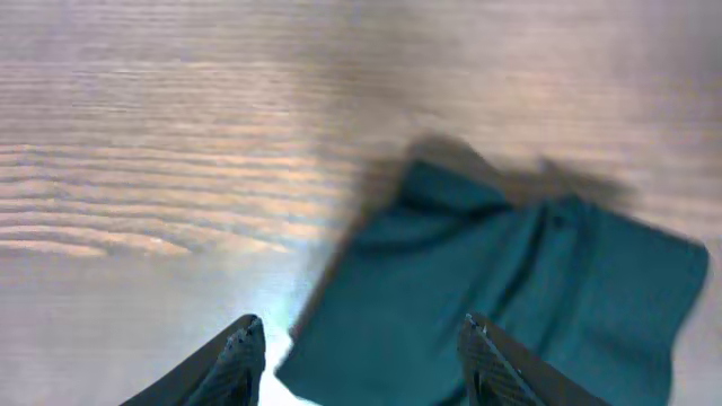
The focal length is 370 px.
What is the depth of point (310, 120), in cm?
27.0
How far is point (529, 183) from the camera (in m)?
0.273
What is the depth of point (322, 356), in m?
0.243
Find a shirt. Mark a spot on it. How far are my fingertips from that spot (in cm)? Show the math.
Where the fingertips would meet: at (360, 333), depth ≈ 9.5 cm
Shirt: at (509, 281), depth ≈ 22.7 cm
Forward = object depth − fingertip depth = 22.7 − 9.5 = 13.2 cm
Right of the fingertips ≈ 9.1 cm
Down from the fingertips ≈ 1.5 cm
Distance = √(forward² + right² + down²) = √(13.2² + 9.1² + 1.5²) = 16.1 cm
